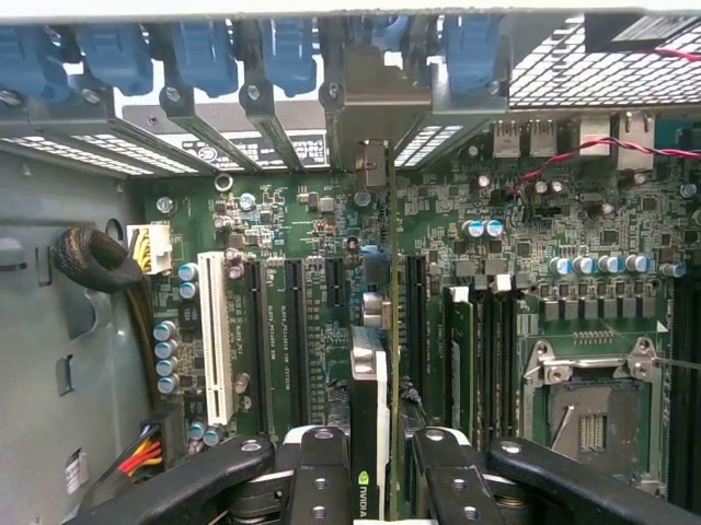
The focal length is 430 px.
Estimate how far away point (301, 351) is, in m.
0.223
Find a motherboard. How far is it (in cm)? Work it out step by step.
Position in the image: (537, 281)
Edges: (153, 276), (671, 323)
Size in pixels = √((671 - 153)² + (323 - 276)²) = 520 px
Real size ≈ 27.5 cm
Depth = focal length × real size / size in pixels = 430 × 27.5 / 520 = 22.7 cm
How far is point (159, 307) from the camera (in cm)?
22.1
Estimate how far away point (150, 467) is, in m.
0.199
